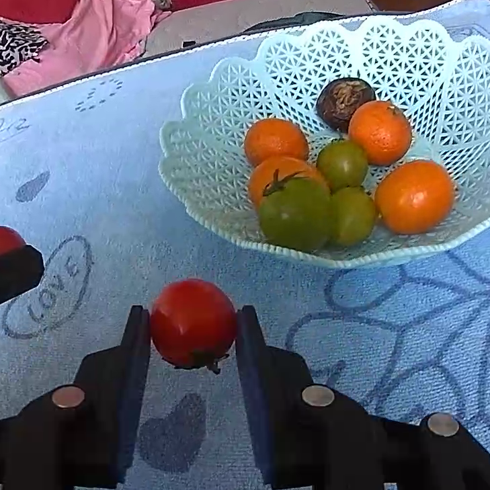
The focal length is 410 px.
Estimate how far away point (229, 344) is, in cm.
11.6
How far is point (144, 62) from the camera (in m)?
0.505
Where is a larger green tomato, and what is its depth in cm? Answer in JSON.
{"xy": [296, 208], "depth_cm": 17.3}
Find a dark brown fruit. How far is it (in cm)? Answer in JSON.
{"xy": [341, 95], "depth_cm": 25.1}
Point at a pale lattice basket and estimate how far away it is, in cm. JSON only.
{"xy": [468, 104], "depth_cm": 20.8}
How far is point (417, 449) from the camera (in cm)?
6.2
